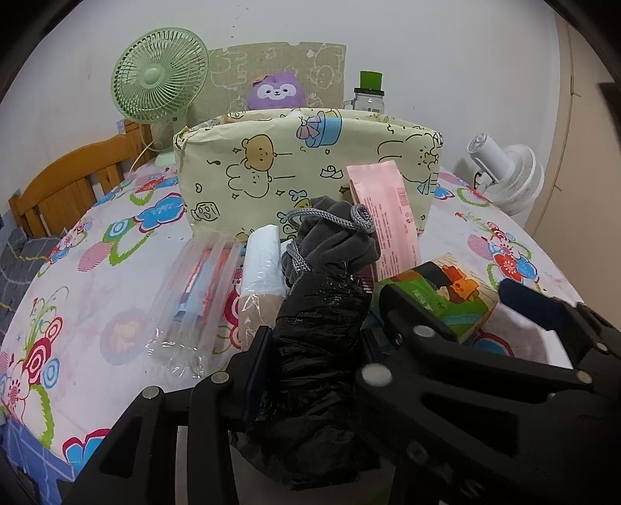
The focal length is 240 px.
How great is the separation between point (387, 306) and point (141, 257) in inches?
8.38

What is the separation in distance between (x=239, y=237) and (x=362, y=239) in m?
0.106

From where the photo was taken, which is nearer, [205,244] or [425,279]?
[425,279]

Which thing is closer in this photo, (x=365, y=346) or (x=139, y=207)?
(x=365, y=346)

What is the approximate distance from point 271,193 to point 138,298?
12.9 cm

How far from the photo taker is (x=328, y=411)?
2.99 inches

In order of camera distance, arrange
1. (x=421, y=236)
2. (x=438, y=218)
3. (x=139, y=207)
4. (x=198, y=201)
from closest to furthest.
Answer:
(x=198, y=201)
(x=421, y=236)
(x=438, y=218)
(x=139, y=207)

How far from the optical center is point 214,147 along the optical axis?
12.6 cm

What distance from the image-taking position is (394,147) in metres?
0.141

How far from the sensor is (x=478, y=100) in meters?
0.517

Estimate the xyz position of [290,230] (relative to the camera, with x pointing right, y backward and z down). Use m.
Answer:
(-0.017, -0.178, -0.030)

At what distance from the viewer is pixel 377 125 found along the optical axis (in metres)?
0.131

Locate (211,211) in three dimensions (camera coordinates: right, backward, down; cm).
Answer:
(-7.3, -15.8, -4.3)

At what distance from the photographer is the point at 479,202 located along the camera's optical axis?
0.292 meters

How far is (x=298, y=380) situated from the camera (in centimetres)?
8.7

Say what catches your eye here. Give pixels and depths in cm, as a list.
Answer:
- white roll (262, 264): 14.8 cm
- black plastic bag (318, 350): 9.3 cm

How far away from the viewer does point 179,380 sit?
0.106m

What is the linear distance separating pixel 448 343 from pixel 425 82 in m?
0.796
